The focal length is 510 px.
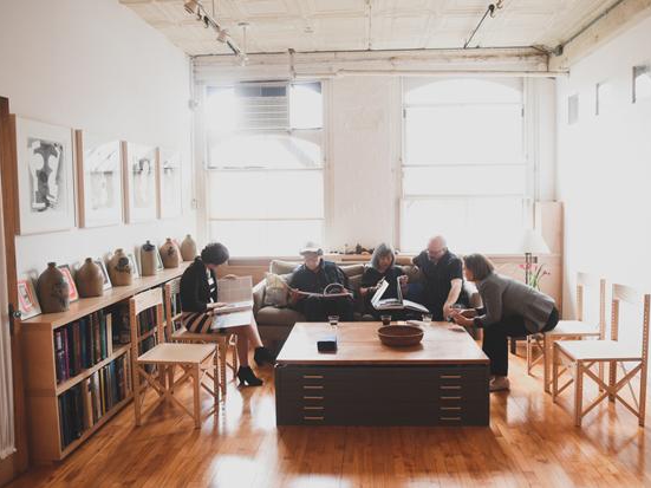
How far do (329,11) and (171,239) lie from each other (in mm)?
3083

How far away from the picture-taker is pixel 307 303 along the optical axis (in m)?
5.24

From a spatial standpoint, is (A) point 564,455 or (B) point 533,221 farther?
(B) point 533,221

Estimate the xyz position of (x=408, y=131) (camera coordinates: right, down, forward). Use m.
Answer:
(1.13, -1.53, 6.87)

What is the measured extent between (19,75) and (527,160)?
5.79m

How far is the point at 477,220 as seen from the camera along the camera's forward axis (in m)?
6.84

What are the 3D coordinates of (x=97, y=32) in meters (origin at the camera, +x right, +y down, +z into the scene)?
(-1.97, -1.83, 4.45)

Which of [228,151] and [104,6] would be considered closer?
[104,6]

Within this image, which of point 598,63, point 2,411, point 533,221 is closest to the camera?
point 2,411

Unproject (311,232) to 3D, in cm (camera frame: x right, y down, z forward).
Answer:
(-19, -16, 701)

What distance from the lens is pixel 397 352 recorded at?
3764mm

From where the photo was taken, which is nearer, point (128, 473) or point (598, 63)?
point (128, 473)

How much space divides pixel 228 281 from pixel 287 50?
339 cm

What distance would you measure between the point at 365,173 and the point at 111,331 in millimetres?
3884

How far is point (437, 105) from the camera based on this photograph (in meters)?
6.80

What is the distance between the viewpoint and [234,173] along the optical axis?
702 centimetres

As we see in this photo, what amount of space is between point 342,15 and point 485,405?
4.10 metres

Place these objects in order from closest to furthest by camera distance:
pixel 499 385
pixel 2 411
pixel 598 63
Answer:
pixel 2 411 → pixel 499 385 → pixel 598 63

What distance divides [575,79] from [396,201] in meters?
2.62

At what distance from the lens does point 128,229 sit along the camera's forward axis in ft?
16.3

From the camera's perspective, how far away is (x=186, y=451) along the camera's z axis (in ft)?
11.4

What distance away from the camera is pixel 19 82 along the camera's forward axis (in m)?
3.46

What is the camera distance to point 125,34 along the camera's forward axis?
4.94 metres
